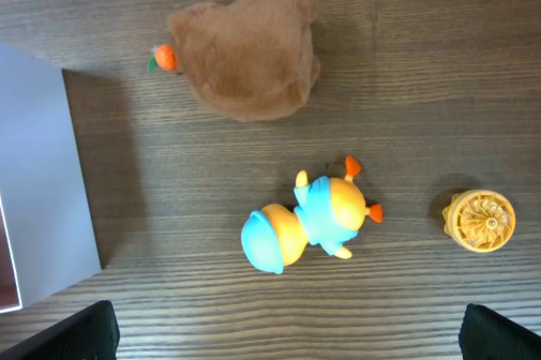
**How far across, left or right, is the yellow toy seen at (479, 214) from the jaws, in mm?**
149 mm to the right

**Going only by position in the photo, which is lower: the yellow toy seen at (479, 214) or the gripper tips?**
the gripper tips

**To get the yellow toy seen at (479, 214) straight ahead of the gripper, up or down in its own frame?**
down

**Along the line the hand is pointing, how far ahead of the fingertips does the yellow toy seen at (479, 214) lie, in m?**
0.17 m

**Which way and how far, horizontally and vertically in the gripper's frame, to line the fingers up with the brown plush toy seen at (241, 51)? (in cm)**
3 cm to the left / 6 cm up

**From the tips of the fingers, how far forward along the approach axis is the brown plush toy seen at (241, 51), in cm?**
16 cm

